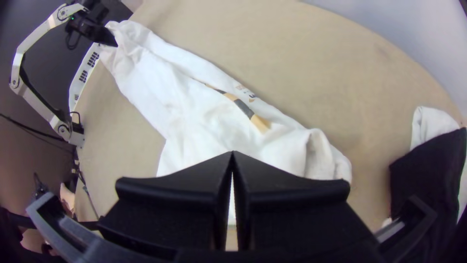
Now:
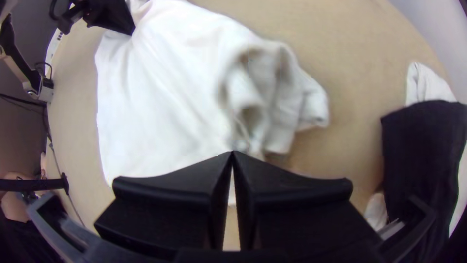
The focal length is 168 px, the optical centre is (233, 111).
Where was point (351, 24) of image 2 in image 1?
[367, 86]
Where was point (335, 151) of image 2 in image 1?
[356, 195]
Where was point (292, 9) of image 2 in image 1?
[320, 82]
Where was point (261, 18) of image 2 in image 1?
[296, 94]
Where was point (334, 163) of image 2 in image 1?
[355, 204]
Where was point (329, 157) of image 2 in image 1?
[351, 200]
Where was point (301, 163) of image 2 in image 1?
hidden
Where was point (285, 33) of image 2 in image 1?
[316, 108]
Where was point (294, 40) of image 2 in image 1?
[323, 113]
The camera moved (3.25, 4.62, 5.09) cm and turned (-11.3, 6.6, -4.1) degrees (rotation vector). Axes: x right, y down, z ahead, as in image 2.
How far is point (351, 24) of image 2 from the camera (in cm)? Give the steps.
Match in image 1: (367, 86)
Lens distortion: too large to triangulate
Depth: about 14.8 cm
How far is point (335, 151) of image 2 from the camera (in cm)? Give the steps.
Match in image 1: (356, 195)
Lens distortion: too large to triangulate
Depth: about 13.8 cm
